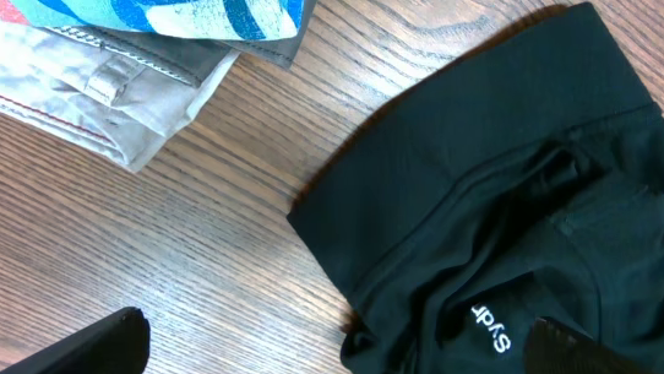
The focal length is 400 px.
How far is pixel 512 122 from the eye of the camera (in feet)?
0.676

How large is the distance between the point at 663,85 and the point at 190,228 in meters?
0.275

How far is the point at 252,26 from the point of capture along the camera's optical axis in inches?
4.92

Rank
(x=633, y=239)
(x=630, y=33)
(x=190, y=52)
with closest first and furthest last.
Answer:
1. (x=190, y=52)
2. (x=633, y=239)
3. (x=630, y=33)

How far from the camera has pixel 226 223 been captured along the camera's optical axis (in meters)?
0.217

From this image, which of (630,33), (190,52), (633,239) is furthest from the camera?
(630,33)

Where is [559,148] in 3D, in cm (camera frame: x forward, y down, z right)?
(20.2, -2.0, 11.7)

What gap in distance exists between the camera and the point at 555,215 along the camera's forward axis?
0.185 m

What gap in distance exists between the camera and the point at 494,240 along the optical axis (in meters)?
0.209

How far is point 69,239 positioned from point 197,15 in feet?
0.518

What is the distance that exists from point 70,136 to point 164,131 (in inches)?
2.33

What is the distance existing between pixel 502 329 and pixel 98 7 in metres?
0.218

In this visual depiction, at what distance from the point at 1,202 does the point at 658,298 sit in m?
0.343

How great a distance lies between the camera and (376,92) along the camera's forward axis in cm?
20.6

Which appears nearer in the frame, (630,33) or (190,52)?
(190,52)

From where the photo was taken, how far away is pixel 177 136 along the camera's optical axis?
20.3 centimetres

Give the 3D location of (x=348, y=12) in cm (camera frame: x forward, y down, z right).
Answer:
(19.6, -8.5, 0.8)

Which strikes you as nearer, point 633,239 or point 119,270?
point 633,239

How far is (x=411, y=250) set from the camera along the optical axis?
8.16 inches

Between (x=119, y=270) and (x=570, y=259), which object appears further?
(x=119, y=270)

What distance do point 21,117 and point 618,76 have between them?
28.9cm

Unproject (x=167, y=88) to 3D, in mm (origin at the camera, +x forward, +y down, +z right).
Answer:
(161, -39, -66)

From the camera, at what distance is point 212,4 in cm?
11.5
